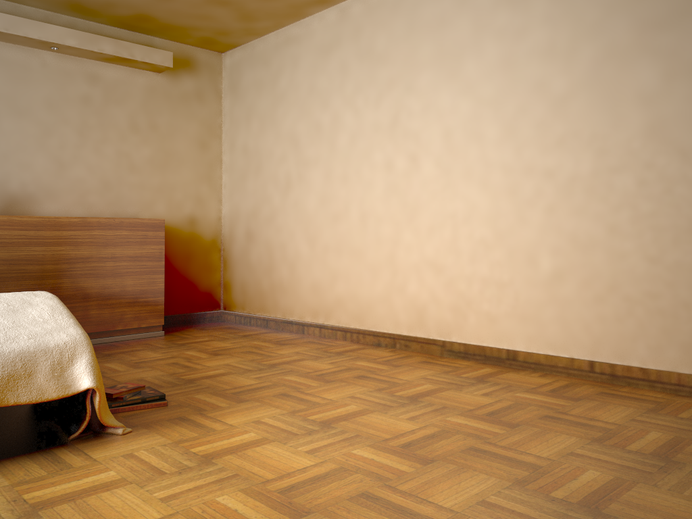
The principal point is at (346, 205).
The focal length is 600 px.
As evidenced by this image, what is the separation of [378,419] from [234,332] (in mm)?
2544

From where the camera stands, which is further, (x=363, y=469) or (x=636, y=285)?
(x=636, y=285)

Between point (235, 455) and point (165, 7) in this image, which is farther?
point (165, 7)

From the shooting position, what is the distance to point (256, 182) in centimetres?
512

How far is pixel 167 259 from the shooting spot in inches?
200

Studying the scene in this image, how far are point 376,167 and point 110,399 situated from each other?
7.42ft

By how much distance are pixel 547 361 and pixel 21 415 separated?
98.5 inches

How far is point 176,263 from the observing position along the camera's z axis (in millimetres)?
5144

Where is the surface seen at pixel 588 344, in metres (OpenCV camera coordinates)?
(1.22, 0.70, 3.01)

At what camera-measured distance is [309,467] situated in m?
1.86

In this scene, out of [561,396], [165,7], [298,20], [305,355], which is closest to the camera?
[561,396]

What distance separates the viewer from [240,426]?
2286 mm

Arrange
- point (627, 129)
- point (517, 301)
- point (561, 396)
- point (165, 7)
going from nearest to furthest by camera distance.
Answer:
point (561, 396), point (627, 129), point (517, 301), point (165, 7)

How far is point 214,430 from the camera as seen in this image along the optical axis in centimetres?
224

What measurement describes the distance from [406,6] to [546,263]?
1.93 m

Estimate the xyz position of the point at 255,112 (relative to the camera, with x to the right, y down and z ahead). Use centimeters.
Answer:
(-78, -81, 516)

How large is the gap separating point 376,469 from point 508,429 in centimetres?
64

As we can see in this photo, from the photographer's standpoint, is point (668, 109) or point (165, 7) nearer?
point (668, 109)

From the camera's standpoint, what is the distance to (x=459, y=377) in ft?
10.1

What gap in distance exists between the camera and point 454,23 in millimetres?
3674

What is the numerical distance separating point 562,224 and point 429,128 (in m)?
1.07

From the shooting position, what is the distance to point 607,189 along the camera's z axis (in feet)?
9.72

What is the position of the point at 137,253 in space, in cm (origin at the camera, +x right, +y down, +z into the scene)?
(-156, 35, 446)
